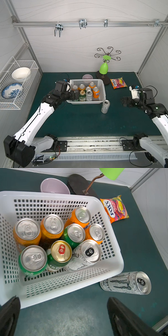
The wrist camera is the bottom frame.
Input: Assess if the surface at (35, 282) is at a larger distance from the camera than the silver-white can at (89, 252).
[A] No [B] Yes
Output: B
Input: Depth check: which is nearer the camera, the surface at (105, 184) or the gold-topped green can at (61, 251)?
[A] the gold-topped green can at (61, 251) [B] the surface at (105, 184)
Output: A
Input: Which of these is closer to the viewer: the surface at (34, 288) or the surface at (75, 184)?
[A] the surface at (34, 288) [B] the surface at (75, 184)
Output: A
Input: distance camera the surface at (96, 328)
[A] 22.6 inches [B] 13.5 inches [C] 37.9 inches [D] 8.0 inches
Output: B
Input: depth from camera for the surface at (16, 262)
[A] 4.1 inches [B] 6.3 inches [C] 9.7 inches
Output: C
